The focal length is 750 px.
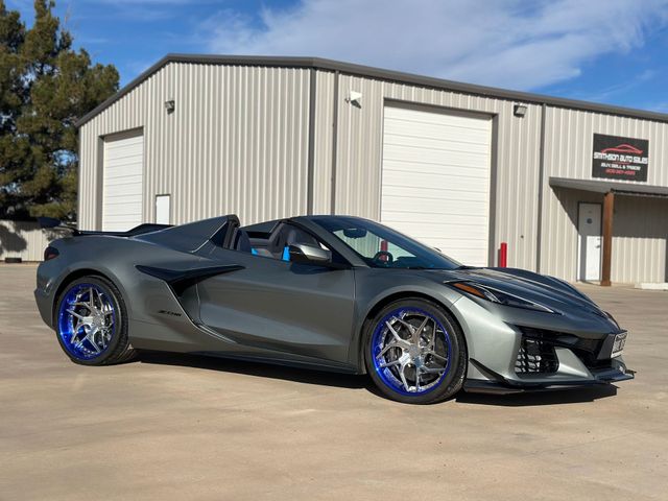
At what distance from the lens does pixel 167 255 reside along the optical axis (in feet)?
18.1

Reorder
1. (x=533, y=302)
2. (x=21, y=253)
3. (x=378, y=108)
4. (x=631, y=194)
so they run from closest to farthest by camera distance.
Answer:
(x=533, y=302) → (x=378, y=108) → (x=631, y=194) → (x=21, y=253)

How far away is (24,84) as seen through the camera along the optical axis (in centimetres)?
3419

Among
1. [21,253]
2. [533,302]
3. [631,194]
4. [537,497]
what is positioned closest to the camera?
[537,497]

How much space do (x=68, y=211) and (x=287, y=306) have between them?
29484 mm

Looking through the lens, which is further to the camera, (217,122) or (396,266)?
(217,122)

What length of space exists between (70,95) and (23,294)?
72.5 ft

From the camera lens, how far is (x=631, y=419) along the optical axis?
434 cm

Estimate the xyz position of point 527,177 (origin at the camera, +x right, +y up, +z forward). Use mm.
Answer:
(5354, 2006, 20609)

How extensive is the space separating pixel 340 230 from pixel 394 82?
1356cm

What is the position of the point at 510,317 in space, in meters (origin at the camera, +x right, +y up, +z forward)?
(1.03, -0.39, 4.33)

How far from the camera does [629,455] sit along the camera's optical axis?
3.55 m

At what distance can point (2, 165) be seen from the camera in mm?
31125

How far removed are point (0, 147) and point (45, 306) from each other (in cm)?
2767

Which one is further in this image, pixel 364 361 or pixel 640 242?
pixel 640 242

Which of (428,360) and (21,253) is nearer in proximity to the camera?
(428,360)

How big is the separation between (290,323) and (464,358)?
47.3 inches

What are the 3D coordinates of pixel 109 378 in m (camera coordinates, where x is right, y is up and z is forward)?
(-1.58, -0.90, 5.24)

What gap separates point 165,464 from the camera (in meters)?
3.25

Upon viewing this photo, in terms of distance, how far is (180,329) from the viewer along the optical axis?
531cm

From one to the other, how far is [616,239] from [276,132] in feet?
38.8

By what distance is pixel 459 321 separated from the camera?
438cm

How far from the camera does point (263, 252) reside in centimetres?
547
